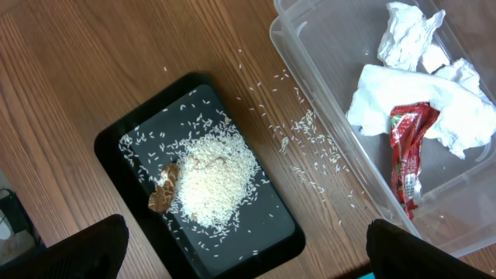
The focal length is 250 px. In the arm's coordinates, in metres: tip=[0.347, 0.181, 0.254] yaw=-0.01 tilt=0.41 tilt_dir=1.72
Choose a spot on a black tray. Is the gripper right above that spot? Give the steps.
Black tray: at (274, 237)
Spot straight below the gripper: (260, 154)
Gap right in the image: about 0.021 m
Gap up in the image: about -0.119 m
Image right, in the arm's axes = (cos(yaw), sin(yaw)) = (cos(-0.01), sin(-0.01)) = (1.000, -0.010)
Image up, in the arm's axes = (-sin(yaw), cos(yaw)) = (0.010, 1.000)
Move = gap right * image right + gap up * image up = 0.021 * (1.000, -0.010) + (-0.119) * (0.010, 1.000) = (0.020, -0.119) m
Target = tip + move = (0.347, 0.181) + (0.020, -0.119) = (0.367, 0.062) m
Distance to move = sqrt(0.020^2 + (-0.119)^2) = 0.121 m
Lined up (within 0.02 m)? 0.121 >= 0.02, so no
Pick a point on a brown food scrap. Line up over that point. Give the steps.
Brown food scrap: at (163, 196)
Spot straight below the gripper: (260, 154)
Gap right in the image: about -0.134 m
Gap up in the image: about -0.059 m
Image right, in the arm's axes = (cos(yaw), sin(yaw)) = (cos(-0.01), sin(-0.01)) = (1.000, -0.010)
Image up, in the arm's axes = (-sin(yaw), cos(yaw)) = (0.010, 1.000)
Move = gap right * image right + gap up * image up = -0.134 * (1.000, -0.010) + (-0.059) * (0.010, 1.000) = (-0.135, -0.058) m
Target = tip + move = (0.347, 0.181) + (-0.135, -0.058) = (0.212, 0.123) m
Distance to move = sqrt((-0.135)^2 + (-0.058)^2) = 0.147 m
Lined up to begin with (within 0.02 m)? 0.147 >= 0.02, so no
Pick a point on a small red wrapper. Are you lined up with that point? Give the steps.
Small red wrapper: at (414, 117)
Spot straight below the gripper: (260, 154)
Gap right in the image: about 0.181 m
Gap up in the image: about 0.052 m
Image right, in the arm's axes = (cos(yaw), sin(yaw)) = (cos(-0.01), sin(-0.01)) = (1.000, -0.010)
Image up, in the arm's axes = (-sin(yaw), cos(yaw)) = (0.010, 1.000)
Move = gap right * image right + gap up * image up = 0.181 * (1.000, -0.010) + 0.052 * (0.010, 1.000) = (0.182, 0.050) m
Target = tip + move = (0.347, 0.181) + (0.182, 0.050) = (0.529, 0.231) m
Distance to move = sqrt(0.182^2 + 0.050^2) = 0.189 m
Lined up (within 0.02 m)? 0.189 >= 0.02, so no
